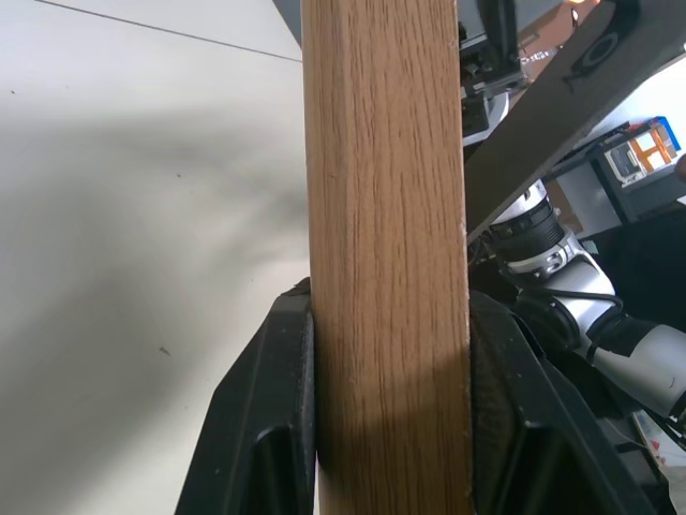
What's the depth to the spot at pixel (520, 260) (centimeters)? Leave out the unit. 36.3
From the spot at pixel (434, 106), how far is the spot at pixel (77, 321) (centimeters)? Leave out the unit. 18.5
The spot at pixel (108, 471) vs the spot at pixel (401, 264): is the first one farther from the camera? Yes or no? yes
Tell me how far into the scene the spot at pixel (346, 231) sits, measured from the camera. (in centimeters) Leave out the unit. 7.7
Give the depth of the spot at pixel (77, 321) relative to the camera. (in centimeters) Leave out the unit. 19.0
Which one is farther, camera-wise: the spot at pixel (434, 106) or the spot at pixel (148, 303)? spot at pixel (148, 303)
